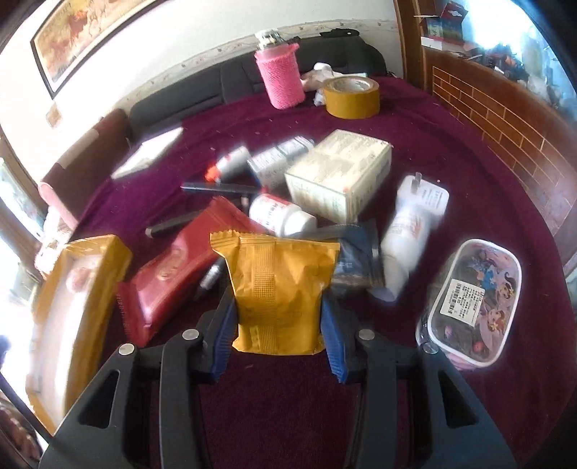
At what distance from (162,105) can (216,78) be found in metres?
0.42

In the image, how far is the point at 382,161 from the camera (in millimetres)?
190

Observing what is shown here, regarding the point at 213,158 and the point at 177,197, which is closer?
the point at 177,197

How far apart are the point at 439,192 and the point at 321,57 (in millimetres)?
1347

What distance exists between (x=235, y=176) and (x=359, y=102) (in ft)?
0.77

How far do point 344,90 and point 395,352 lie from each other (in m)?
0.40

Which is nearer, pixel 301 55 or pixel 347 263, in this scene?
pixel 347 263

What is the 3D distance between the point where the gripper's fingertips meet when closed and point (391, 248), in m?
0.08

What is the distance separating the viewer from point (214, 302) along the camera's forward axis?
180 mm

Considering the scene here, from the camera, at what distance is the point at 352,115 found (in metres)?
0.32

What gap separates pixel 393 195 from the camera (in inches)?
7.97

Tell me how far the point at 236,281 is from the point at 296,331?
0.125 ft

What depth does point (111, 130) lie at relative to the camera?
1.17 metres

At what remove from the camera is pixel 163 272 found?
0.606ft

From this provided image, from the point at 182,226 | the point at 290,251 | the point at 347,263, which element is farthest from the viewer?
the point at 182,226

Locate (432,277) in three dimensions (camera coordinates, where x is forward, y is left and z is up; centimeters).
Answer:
(14.3, -12.2, -3.2)

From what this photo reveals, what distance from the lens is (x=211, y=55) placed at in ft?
3.63

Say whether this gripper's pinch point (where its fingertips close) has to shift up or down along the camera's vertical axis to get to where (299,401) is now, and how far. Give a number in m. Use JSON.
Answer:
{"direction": "down", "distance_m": 0.074}

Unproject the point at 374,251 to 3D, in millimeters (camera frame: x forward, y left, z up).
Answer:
(141, -66, -10)

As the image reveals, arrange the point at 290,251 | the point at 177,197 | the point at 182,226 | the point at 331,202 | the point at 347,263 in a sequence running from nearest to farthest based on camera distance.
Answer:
the point at 290,251, the point at 347,263, the point at 331,202, the point at 182,226, the point at 177,197

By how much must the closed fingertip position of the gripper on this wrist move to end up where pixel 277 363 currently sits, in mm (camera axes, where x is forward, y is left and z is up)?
(10, 1, -53)

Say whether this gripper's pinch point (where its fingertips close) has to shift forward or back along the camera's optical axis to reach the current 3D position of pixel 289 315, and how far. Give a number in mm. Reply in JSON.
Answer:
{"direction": "back", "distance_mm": 30}

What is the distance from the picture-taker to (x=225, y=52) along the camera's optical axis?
1102mm

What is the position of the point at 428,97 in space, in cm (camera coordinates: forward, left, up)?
(31.7, -31.6, 29.3)

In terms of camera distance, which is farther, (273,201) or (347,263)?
(273,201)

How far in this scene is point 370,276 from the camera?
129 mm

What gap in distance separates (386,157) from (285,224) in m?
0.13
